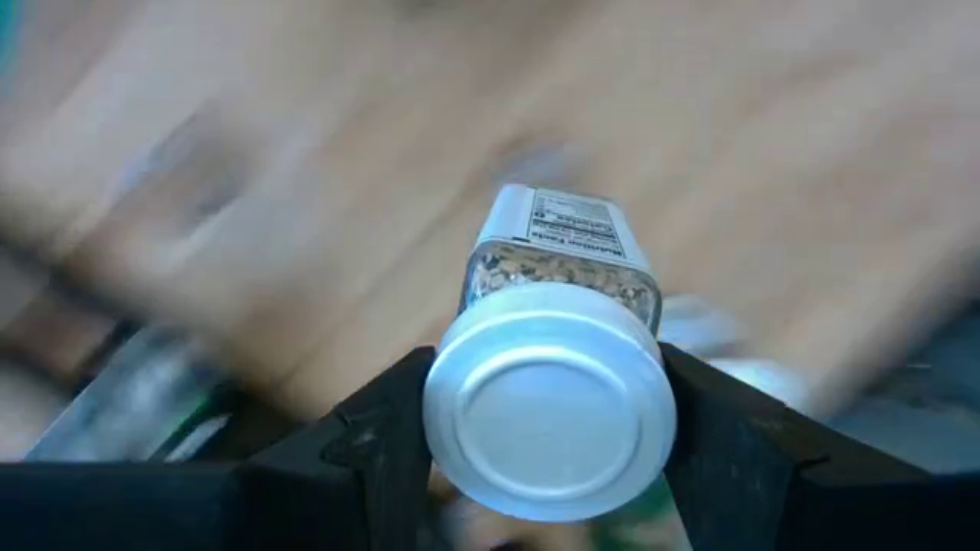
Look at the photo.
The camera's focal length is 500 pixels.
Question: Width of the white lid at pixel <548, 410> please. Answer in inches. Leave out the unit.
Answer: 1.6

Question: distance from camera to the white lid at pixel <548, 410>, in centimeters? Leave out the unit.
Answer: 8.2

